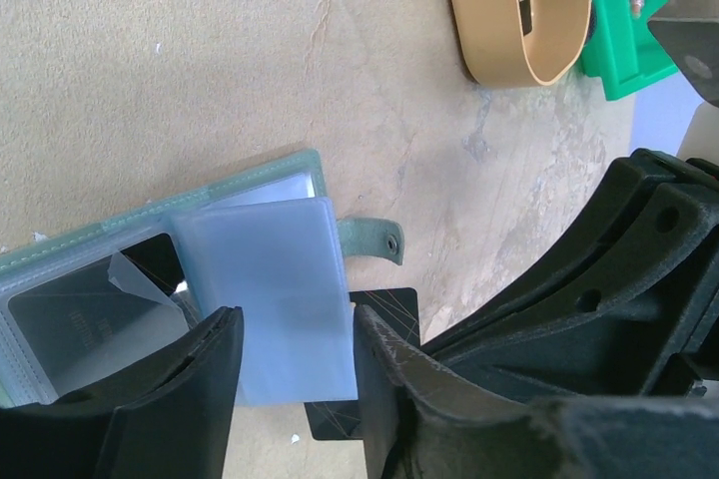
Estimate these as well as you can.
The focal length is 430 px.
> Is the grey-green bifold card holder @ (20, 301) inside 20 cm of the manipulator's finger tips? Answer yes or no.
yes
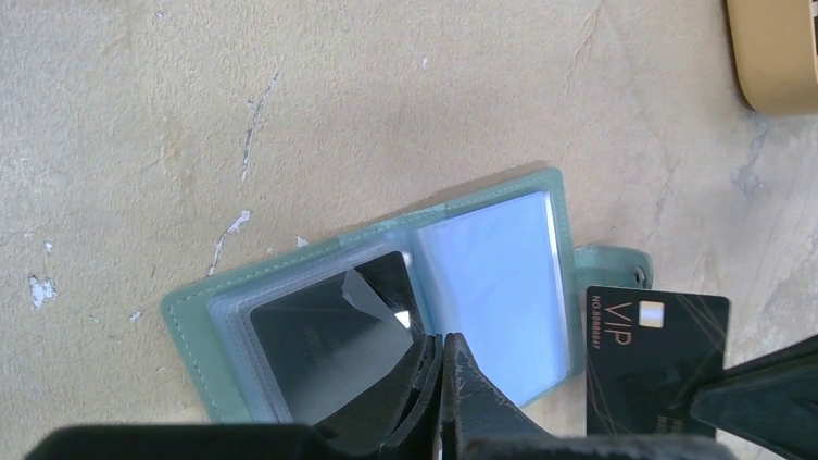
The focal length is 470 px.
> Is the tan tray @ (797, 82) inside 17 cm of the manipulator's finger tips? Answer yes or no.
no
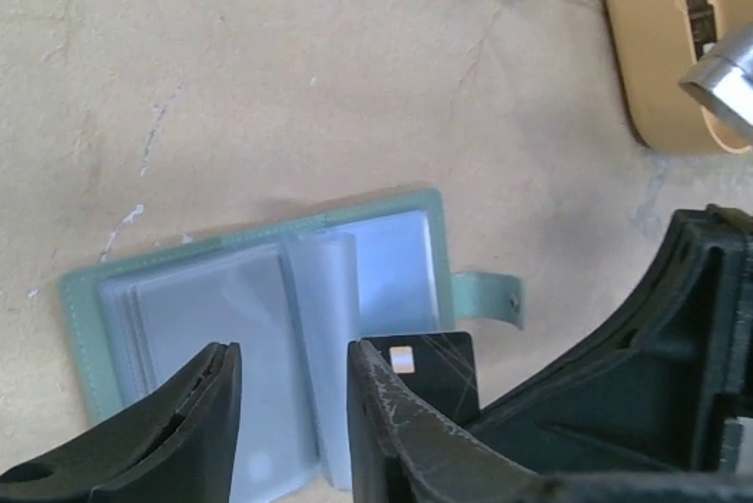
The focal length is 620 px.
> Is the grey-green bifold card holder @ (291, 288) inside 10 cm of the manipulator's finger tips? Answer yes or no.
yes
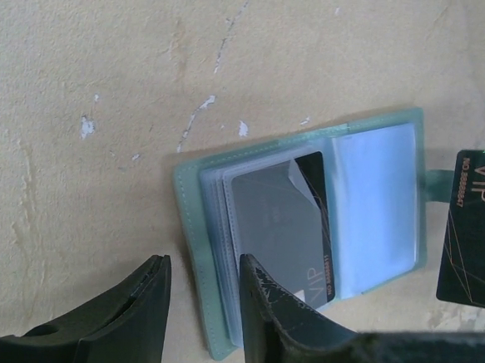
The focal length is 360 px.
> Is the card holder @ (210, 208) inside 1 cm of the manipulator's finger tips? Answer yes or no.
no
